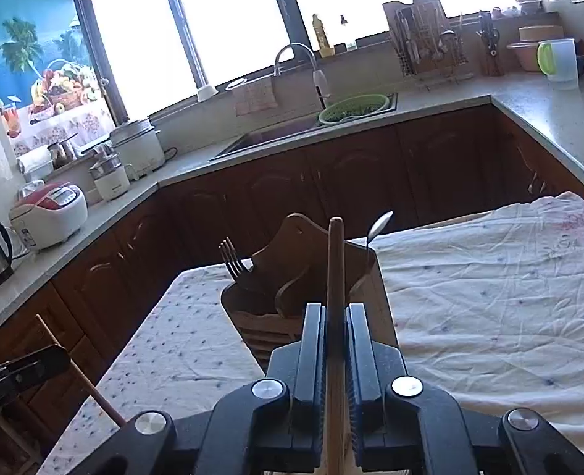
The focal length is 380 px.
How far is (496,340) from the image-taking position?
0.357 meters

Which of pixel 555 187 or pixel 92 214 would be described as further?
pixel 92 214

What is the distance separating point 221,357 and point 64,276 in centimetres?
93.0

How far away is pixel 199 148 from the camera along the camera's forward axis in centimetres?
206.9

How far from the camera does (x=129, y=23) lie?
6.721 feet

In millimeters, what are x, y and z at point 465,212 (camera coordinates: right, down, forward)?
(657, -92, 1342)

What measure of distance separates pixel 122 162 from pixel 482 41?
6.082ft

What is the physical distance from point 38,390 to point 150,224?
86.2 centimetres

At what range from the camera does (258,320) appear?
365 millimetres

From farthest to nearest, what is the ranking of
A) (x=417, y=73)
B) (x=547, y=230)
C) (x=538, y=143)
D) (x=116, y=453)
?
(x=417, y=73), (x=538, y=143), (x=547, y=230), (x=116, y=453)

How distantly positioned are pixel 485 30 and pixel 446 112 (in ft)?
1.780

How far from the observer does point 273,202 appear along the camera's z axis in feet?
5.071

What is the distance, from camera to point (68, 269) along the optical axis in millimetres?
1153

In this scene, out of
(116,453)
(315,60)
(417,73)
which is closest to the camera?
(116,453)

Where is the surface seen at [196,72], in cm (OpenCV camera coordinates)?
(-59.7, -98.4, 210.6)

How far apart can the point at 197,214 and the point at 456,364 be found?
1.472 meters

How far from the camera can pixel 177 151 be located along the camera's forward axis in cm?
217.6

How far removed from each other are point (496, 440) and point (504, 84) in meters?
1.468

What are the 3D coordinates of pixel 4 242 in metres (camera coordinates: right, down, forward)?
(-1.162, 0.039, 1.208)

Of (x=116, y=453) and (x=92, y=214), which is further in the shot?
(x=92, y=214)

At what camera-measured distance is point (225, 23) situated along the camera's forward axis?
1940mm

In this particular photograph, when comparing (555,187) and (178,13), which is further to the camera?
(178,13)

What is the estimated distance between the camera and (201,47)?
2048 millimetres
